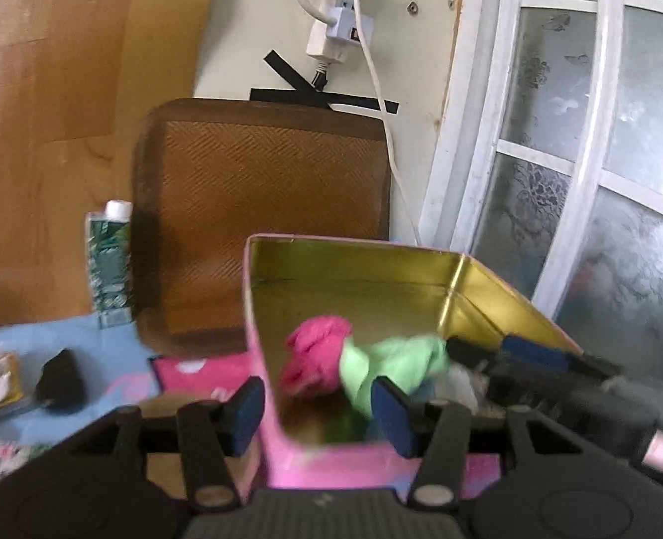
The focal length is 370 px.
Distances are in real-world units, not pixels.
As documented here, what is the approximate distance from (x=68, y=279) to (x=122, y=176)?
142 mm

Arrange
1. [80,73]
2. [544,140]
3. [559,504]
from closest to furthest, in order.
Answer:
[559,504]
[80,73]
[544,140]

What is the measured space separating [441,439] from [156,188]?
399 millimetres

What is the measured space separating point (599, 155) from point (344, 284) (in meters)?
0.387

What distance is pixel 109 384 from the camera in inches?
10.32

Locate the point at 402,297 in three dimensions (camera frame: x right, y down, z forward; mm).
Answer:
(96, 37, 494)

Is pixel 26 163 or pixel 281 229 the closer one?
pixel 26 163

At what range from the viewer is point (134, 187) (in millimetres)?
371

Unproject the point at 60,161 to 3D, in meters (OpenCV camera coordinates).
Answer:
(-0.297, -0.127, 0.317)

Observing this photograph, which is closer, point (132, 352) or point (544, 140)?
point (132, 352)

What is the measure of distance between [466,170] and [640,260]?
1.084ft

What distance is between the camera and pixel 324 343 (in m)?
0.281

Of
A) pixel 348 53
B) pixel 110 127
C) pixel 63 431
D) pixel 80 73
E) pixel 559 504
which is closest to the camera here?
pixel 559 504

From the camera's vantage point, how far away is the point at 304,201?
0.480m

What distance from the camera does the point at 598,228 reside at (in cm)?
39.8

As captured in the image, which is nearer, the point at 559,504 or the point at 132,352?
the point at 559,504

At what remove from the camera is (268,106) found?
1.372ft

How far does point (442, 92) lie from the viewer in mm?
563

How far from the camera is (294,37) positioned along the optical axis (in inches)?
15.92

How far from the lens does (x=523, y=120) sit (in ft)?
1.662

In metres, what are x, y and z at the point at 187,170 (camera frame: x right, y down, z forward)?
(-0.161, -0.115, 0.389)

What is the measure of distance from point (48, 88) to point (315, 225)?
0.384 meters

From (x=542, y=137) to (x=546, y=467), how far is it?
0.564 metres
